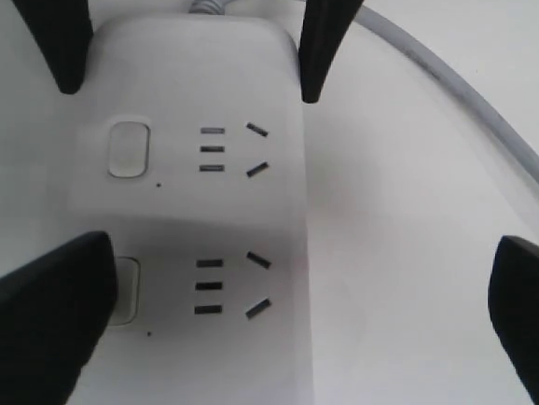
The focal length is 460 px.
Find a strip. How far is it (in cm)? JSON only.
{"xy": [187, 61], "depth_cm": 15.8}
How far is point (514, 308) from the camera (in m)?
0.110
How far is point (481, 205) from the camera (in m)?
0.189
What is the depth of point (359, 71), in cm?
19.8
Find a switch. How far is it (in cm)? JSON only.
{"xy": [129, 287], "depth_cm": 13.3}
